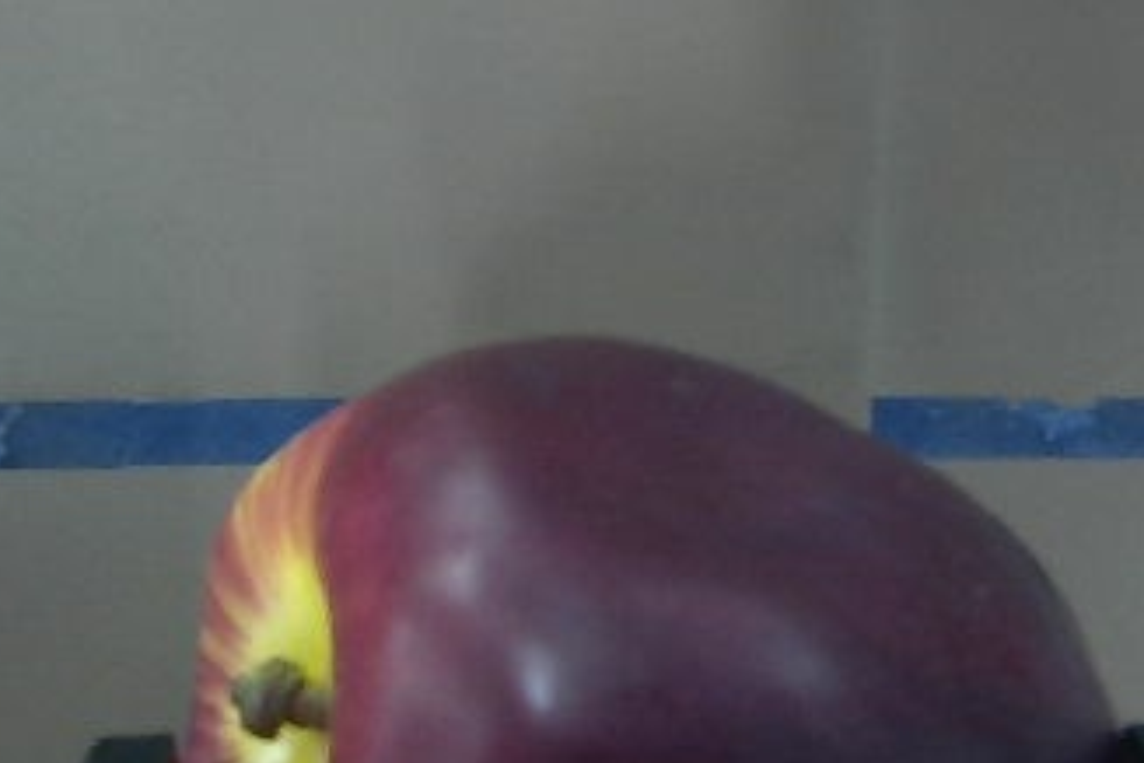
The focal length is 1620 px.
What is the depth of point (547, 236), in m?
0.247
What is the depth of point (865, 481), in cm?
16.3
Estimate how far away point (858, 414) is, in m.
0.256
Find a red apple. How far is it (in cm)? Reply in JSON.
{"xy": [631, 694], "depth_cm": 13.9}
